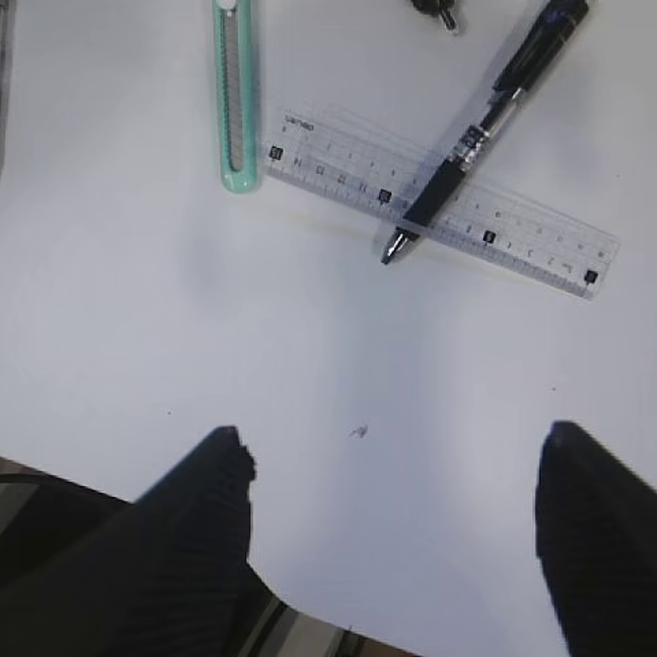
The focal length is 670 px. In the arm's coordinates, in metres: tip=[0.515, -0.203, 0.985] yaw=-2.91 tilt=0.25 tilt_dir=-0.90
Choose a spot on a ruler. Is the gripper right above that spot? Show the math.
Ruler: pixel (338, 158)
Where the gripper would land: (423, 274)
Error right in the picture ≈ -0.037 m
Error up in the picture ≈ 0.053 m
Picture right, in the arm's axes = (cos(yaw), sin(yaw)) = (cos(-2.91), sin(-2.91)) = (-0.973, -0.230)
Picture up, in the arm's axes = (-sin(yaw), cos(yaw)) = (0.230, -0.973)
Move = error right × picture right + error up × picture up = -0.037 × (-0.973, -0.230) + 0.053 × (0.230, -0.973) = (0.048, -0.043) m
New position = tip + move = (0.515, -0.203) + (0.048, -0.043) = (0.563, -0.246) m
Distance to move = √(0.048² + (-0.043)²) = 0.064 m
Lined up (within 0.02 m)? 0.064 ≥ 0.02, so no
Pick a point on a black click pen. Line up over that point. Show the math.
Black click pen: pixel (441, 184)
Where the gripper would land: (423, 274)
Error right in the picture ≈ 0.007 m
Error up in the picture ≈ 0.042 m
Picture right, in the arm's axes = (cos(yaw), sin(yaw)) = (cos(-2.91), sin(-2.91)) = (-0.973, -0.230)
Picture up, in the arm's axes = (-sin(yaw), cos(yaw)) = (0.230, -0.973)
Move = error right × picture right + error up × picture up = 0.007 × (-0.973, -0.230) + 0.042 × (0.230, -0.973) = (0.003, -0.042) m
New position = tip + move = (0.515, -0.203) + (0.003, -0.042) = (0.518, -0.245) m
Distance to move = √(0.003² + (-0.042)²) = 0.042 m
Already lined up (within 0.02 m)? 0.042 ≥ 0.02, so no
